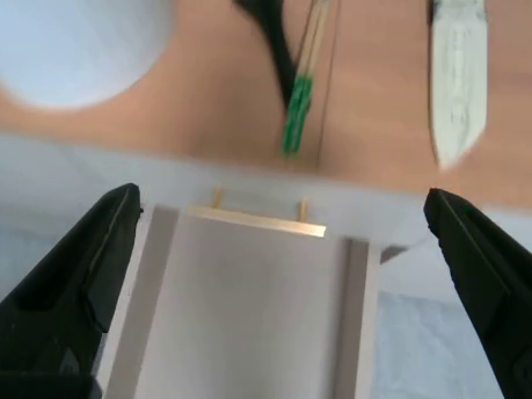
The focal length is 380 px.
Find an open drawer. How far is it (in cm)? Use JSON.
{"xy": [248, 312], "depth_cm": 64.6}
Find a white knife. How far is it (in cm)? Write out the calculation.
Pixel: (457, 79)
Opposite edges: (429, 84), (487, 84)
Apparent span = 487 - 429 = 58 px
Actual span: about 5.1 cm
Depth = focal length * actual span / apparent span = 380 * 5.1 / 58 = 33.4 cm
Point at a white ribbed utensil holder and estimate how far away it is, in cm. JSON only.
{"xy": [62, 45], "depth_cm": 21.8}
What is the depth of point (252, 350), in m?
0.63
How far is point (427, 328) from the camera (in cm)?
96.3
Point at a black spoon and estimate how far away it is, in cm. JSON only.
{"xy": [272, 27], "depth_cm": 32.2}
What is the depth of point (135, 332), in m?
0.56
